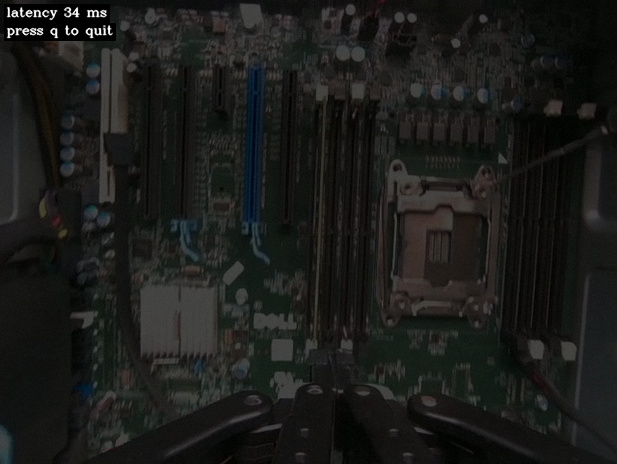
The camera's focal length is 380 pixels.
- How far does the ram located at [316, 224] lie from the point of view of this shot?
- 0.232 metres.
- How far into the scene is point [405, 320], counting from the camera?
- 0.239 metres.
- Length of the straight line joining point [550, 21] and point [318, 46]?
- 0.145 metres.
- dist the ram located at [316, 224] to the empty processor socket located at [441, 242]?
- 0.078 metres.
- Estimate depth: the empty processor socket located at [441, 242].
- 0.234 metres.
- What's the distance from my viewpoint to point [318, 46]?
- 0.229 metres.
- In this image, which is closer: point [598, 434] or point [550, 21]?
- Point [598, 434].
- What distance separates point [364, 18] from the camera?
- 0.216 metres.
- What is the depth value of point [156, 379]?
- 0.234 metres.
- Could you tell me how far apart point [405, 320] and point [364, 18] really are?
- 0.181 metres.
